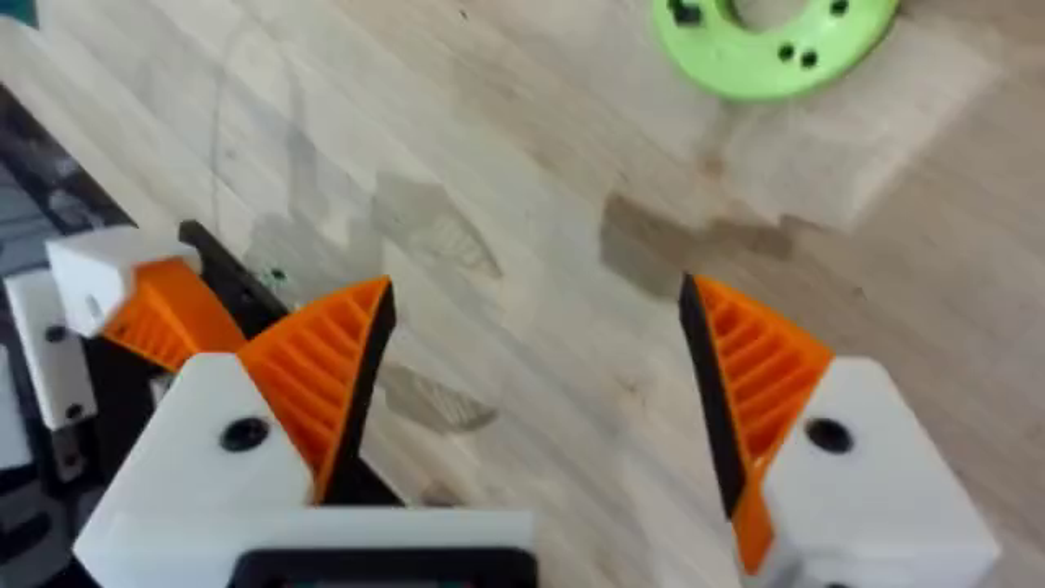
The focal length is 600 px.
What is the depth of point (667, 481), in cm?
33.4
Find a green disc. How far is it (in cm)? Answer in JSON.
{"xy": [771, 64], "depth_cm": 23.0}
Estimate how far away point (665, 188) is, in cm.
28.6
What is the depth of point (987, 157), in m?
0.22
